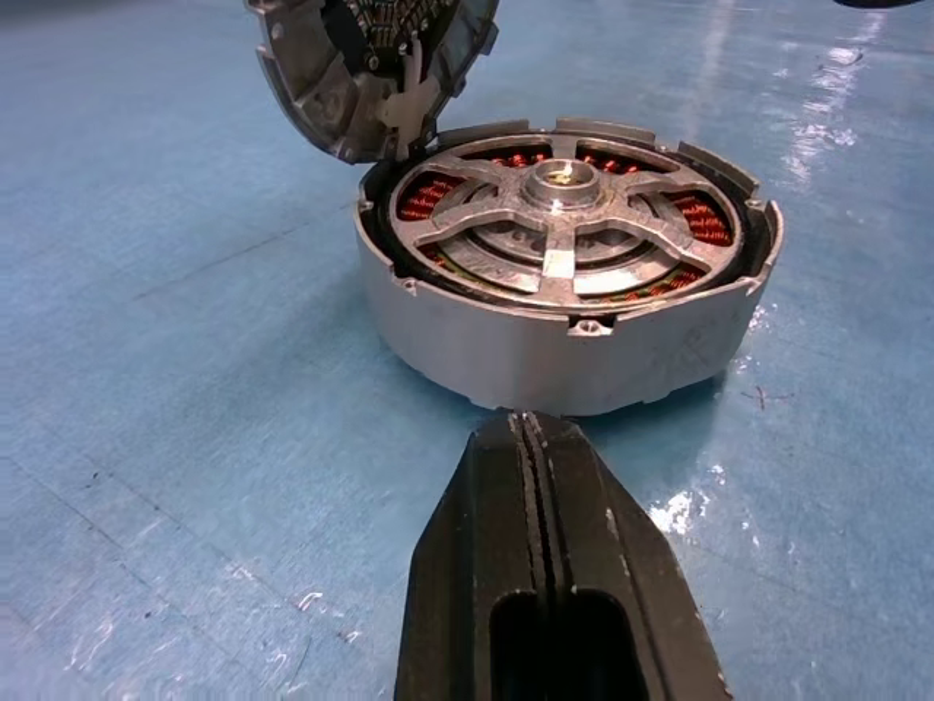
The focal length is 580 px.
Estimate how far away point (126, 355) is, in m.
0.141
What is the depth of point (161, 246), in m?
0.178
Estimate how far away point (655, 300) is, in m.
0.104
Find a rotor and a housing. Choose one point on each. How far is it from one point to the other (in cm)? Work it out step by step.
Rotor: pixel (562, 219), depth ≈ 12.5 cm
Housing: pixel (568, 343), depth ≈ 10.1 cm
Gap across the image ≈ 2.8 cm
Depth gap = 12.5 − 10.1 = 2.4 cm
Distance = √(gap across the image² + depth gap²) = √(2.8² + 2.4²) = 3.7 cm
